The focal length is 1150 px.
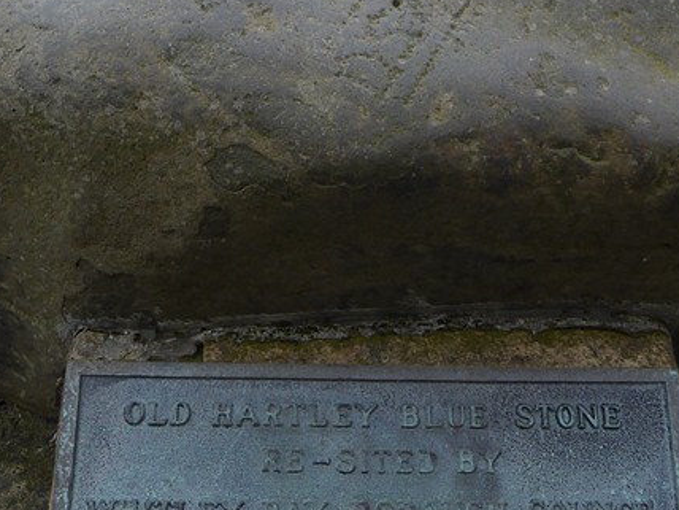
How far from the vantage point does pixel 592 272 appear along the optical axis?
80.8 inches

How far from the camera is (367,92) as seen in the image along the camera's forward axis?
72.3 inches

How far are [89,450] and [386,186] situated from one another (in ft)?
2.22

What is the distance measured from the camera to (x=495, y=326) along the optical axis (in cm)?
214

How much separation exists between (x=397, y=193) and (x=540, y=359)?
0.46 meters

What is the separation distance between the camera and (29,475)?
217 cm

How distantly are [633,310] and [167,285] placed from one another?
2.80ft

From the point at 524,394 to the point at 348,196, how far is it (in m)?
0.49

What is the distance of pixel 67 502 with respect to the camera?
195 cm

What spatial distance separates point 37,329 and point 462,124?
0.89 metres

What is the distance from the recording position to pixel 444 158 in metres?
1.84

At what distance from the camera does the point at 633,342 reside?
2138mm

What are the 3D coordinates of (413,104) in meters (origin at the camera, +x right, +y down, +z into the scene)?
(0.12, -0.24, 1.84)

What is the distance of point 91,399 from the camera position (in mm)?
2033

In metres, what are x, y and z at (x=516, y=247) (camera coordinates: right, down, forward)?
(0.30, -0.01, 1.99)

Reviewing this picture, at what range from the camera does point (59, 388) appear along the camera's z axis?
2.20m

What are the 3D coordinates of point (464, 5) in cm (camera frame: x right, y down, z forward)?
(21, -42, 191)

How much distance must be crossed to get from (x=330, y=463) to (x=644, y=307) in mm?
647
